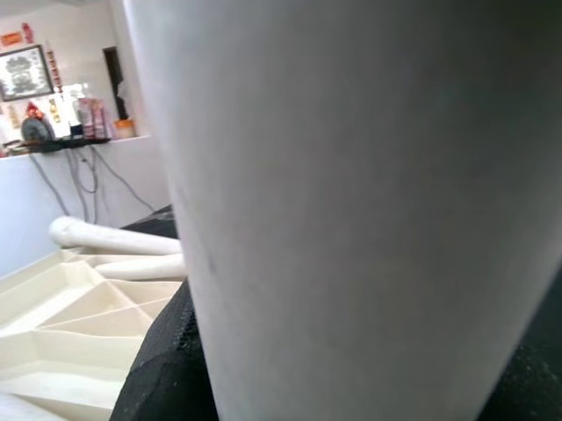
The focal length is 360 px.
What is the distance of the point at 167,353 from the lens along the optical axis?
0.219 feet

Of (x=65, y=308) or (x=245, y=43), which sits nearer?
(x=245, y=43)

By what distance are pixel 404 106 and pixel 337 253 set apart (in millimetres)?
21

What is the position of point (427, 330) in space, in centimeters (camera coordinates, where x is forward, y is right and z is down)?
(5.4, 2.2, 1.9)

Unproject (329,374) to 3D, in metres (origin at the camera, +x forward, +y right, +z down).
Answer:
(0.057, 0.008, 0.027)

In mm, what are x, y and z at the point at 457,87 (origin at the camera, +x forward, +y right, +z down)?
(42, 21, -14)

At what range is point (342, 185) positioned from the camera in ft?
0.152

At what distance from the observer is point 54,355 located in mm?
316

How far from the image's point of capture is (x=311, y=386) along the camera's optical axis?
0.059 meters

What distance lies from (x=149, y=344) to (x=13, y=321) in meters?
0.428

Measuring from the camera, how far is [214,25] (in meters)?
0.045

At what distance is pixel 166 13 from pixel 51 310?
1.473ft

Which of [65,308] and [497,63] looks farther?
[65,308]

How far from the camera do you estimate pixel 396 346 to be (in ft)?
0.179

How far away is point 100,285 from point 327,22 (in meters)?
0.438

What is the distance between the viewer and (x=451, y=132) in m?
0.043

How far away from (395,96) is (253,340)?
0.043 m

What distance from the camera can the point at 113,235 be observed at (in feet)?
1.661

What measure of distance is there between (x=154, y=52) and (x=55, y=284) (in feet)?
1.657

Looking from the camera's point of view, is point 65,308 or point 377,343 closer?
point 377,343

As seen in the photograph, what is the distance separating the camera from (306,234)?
0.162ft
